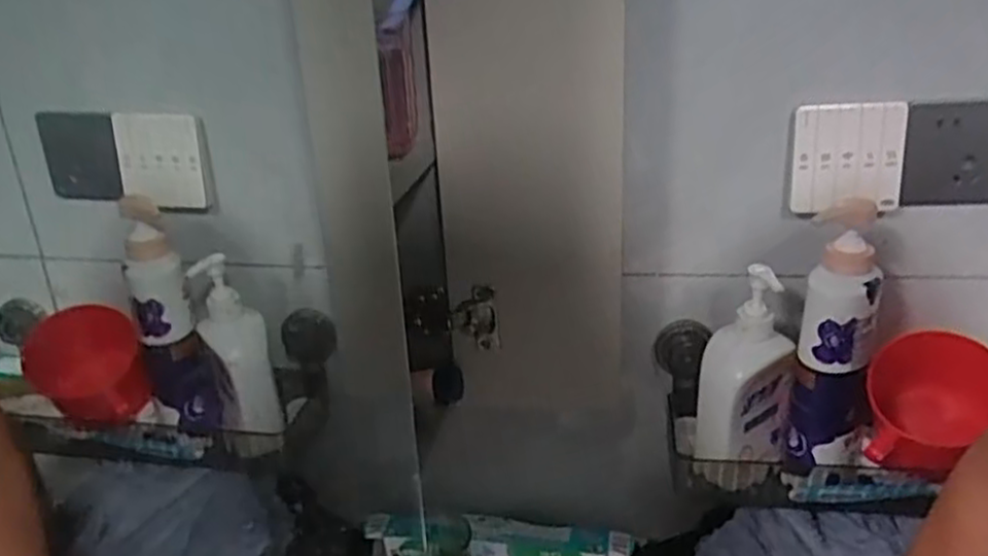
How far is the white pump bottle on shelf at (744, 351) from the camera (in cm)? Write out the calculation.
Edges: (763, 264), (733, 461)
True size ≈ 16.5 cm
Size in pixels = √((763 − 733)² + (461 − 264)²) = 199 px
Focal length ≈ 750 px
Depth = focal length × true size ÷ size in pixels = 750 × 16.5 ÷ 199 = 62.2 cm
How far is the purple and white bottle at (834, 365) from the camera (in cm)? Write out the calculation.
Edges: (849, 229), (820, 465)
True size ≈ 18.9 cm
Size in pixels = √((849 − 820)² + (465 − 229)²) = 238 px
Depth = focal length × true size ÷ size in pixels = 750 × 18.9 ÷ 238 = 59.6 cm
